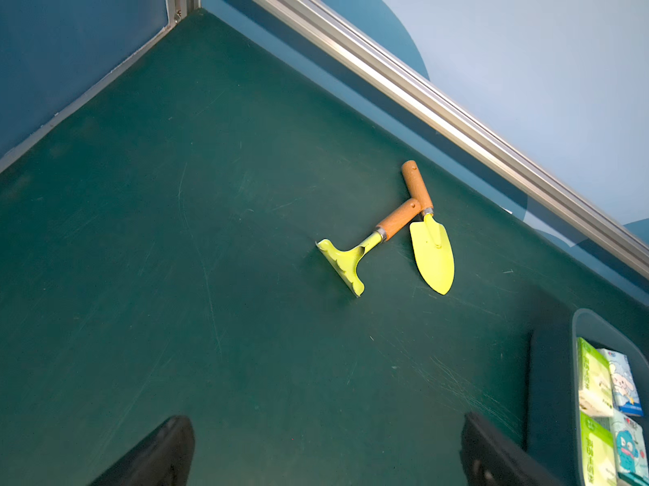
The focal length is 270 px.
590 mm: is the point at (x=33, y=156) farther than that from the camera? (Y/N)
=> N
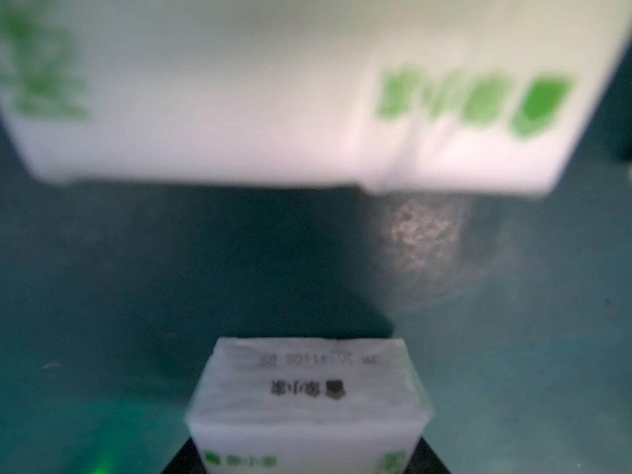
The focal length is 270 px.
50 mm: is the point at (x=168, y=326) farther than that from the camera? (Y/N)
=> Y
